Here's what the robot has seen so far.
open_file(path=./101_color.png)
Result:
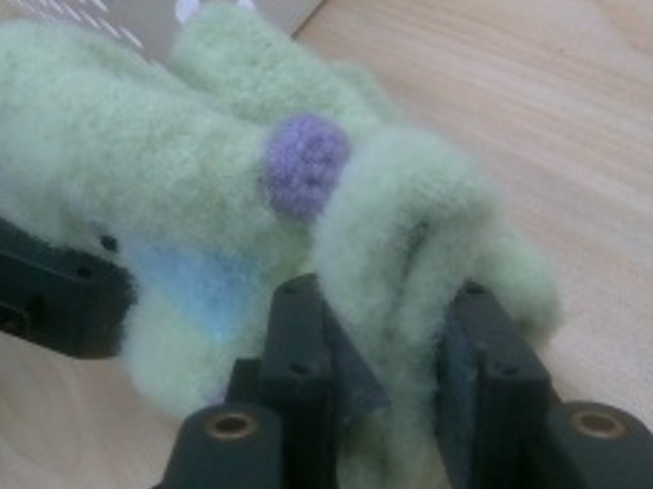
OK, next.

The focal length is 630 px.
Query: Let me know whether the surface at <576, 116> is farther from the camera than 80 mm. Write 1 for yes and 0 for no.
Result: 1
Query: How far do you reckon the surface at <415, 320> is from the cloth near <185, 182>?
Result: Approx. 40 mm
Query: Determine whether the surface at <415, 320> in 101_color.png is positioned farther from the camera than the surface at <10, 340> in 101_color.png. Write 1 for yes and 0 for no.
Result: 0
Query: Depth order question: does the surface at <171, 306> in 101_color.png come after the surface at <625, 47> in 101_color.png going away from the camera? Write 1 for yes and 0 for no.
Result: 0
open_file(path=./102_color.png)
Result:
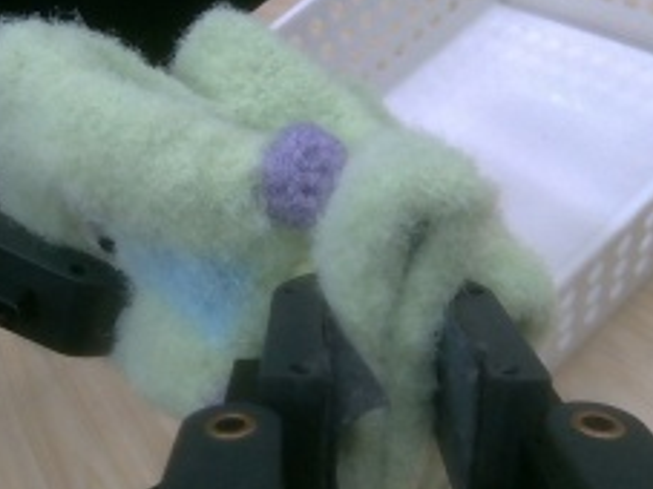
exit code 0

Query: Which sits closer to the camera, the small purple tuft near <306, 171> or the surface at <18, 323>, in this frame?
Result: The small purple tuft near <306, 171>
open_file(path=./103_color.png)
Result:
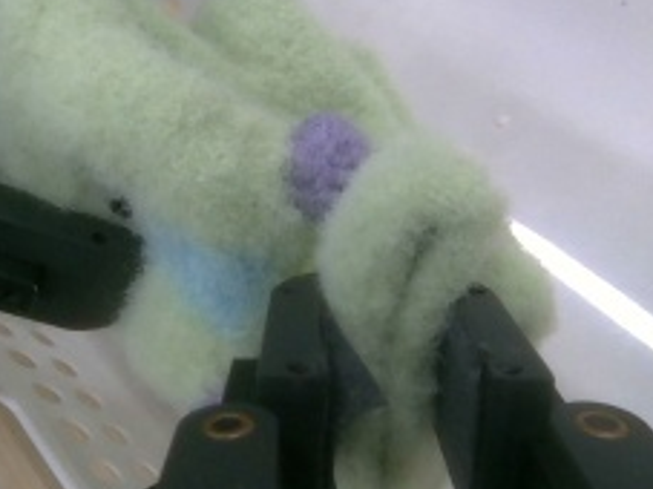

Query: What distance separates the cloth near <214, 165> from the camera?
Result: Approx. 98 mm
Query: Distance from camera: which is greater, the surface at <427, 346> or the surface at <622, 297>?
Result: The surface at <622, 297>
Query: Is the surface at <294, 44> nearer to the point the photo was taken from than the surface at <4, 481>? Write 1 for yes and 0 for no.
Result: 1
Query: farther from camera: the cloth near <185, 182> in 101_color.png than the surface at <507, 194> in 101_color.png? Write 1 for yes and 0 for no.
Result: 0
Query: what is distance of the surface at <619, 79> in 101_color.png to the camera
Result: Approx. 162 mm
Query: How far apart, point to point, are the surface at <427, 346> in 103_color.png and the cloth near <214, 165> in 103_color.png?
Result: Approx. 43 mm
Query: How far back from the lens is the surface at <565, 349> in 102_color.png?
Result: Approx. 253 mm
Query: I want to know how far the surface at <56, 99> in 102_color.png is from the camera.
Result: Approx. 112 mm
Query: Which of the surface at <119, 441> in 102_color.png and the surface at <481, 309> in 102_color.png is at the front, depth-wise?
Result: The surface at <481, 309> in 102_color.png
